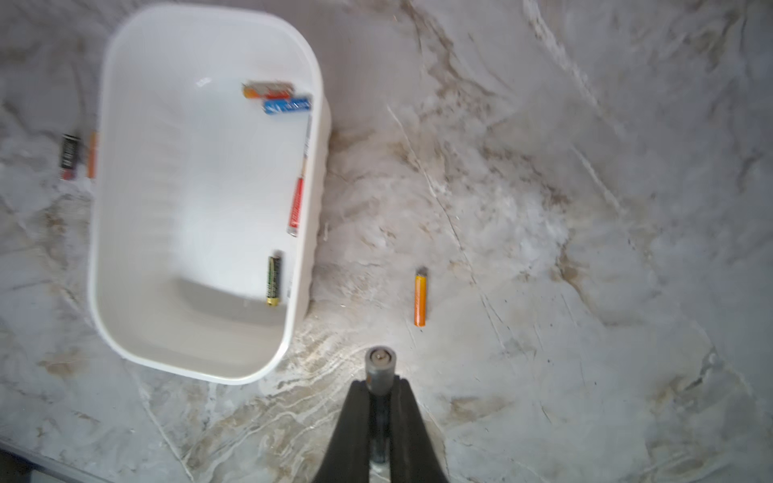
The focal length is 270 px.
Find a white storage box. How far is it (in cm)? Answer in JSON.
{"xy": [199, 163], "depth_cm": 25.9}
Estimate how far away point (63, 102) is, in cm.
27.1
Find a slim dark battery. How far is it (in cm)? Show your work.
Position in the image: (71, 141)
Opposite edges: (66, 179), (71, 135)
Apparent size = √((71 - 66)² + (179 - 135)²) = 44 px
Physical size ≈ 4.1 cm
Distance = focal length × physical size / apparent size = 270 × 4.1 / 44 = 25.2 cm
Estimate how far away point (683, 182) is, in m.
0.22
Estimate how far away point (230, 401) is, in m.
0.27
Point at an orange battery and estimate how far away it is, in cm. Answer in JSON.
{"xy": [420, 299], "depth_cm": 23.8}
